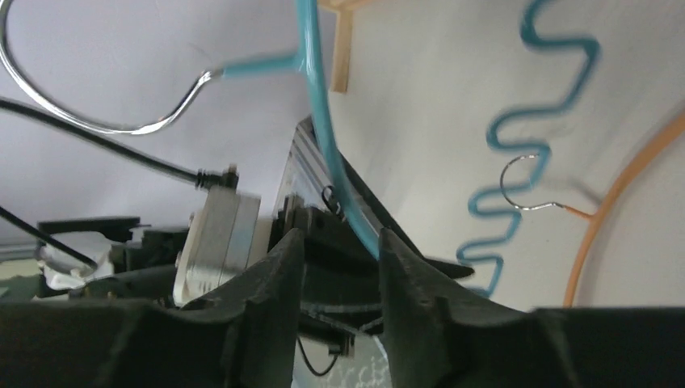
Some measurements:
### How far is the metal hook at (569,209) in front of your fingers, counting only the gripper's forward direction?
3.5 in

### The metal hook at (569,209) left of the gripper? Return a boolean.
false

